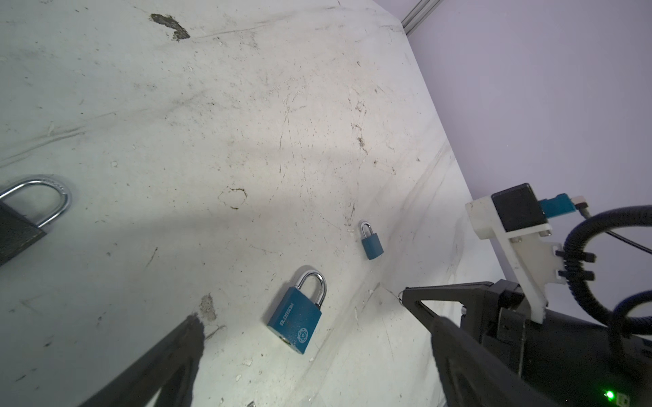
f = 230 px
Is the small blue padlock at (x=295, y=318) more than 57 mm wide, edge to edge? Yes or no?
No.

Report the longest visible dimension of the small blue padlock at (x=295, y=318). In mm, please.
65 mm.

